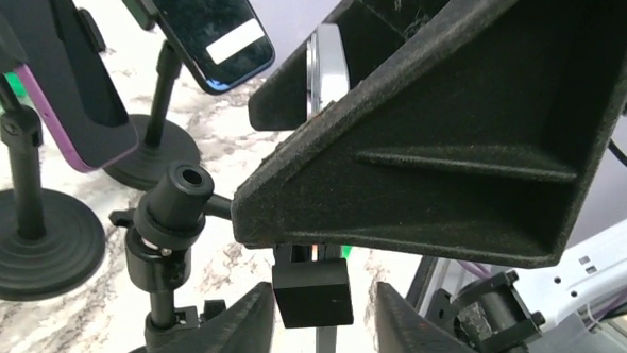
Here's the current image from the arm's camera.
The Euclidean distance from the gripper fingertips to the phone @ column 208, row 21 is 275 mm.
The separation between the fingertips and the stand @ column 166, row 144 measures 412 mm.
